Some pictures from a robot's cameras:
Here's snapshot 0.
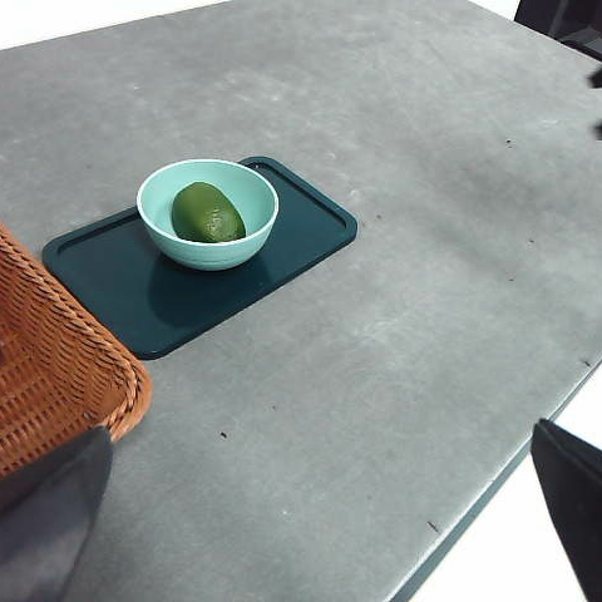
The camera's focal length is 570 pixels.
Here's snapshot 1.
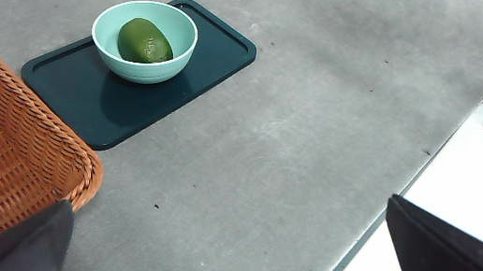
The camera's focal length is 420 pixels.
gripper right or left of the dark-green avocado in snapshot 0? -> Right.
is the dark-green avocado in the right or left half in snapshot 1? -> Left.
